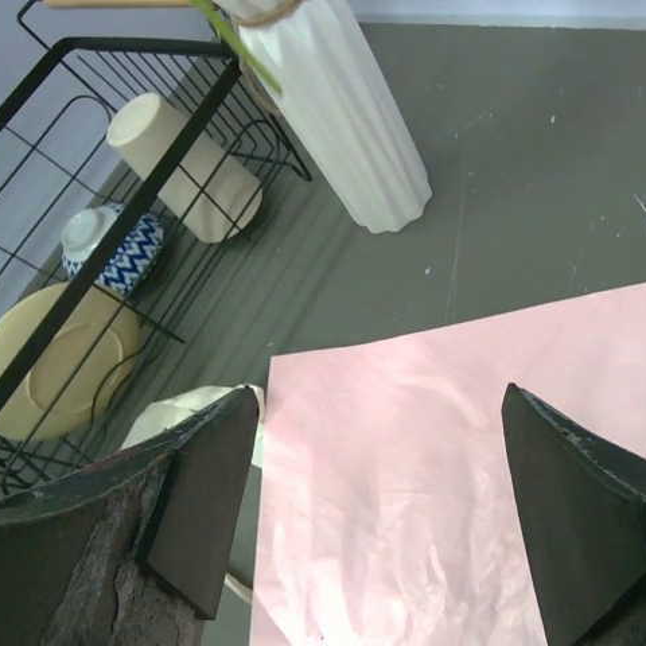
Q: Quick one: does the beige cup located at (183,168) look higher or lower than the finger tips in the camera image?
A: higher
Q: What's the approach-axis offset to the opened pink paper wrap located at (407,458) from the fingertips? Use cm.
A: 9.7 cm
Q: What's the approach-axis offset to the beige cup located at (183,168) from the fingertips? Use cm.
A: 30.1 cm
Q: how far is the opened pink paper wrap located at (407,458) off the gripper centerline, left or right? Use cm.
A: right by 1.5 cm
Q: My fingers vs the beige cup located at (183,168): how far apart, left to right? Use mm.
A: left by 169 mm
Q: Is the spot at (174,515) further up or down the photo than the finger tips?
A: down
